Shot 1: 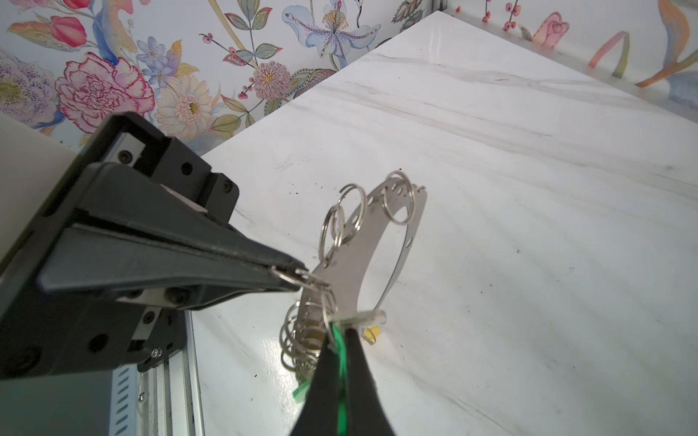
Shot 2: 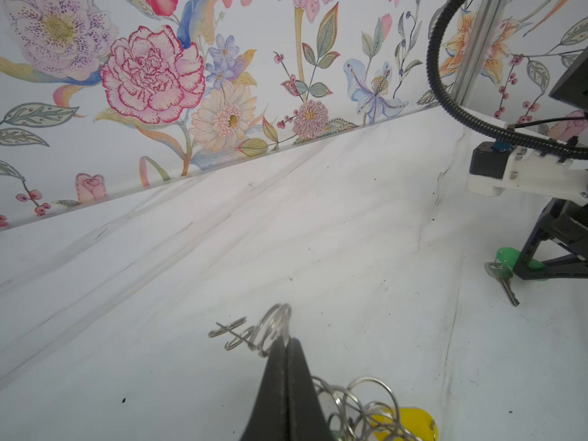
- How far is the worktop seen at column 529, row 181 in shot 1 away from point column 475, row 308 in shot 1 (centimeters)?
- ~18.0 centimeters.
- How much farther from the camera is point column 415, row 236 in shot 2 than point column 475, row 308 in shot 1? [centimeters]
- 6.5 centimeters.
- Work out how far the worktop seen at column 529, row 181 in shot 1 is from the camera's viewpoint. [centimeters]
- ~32.8 centimeters.
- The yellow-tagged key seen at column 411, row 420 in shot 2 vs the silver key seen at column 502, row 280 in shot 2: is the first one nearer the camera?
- Yes.
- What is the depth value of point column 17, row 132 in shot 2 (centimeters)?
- ~35.3 centimeters.
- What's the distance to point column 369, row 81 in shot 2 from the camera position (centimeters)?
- ~57.3 centimeters.
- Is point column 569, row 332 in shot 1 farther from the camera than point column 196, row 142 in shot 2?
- No.
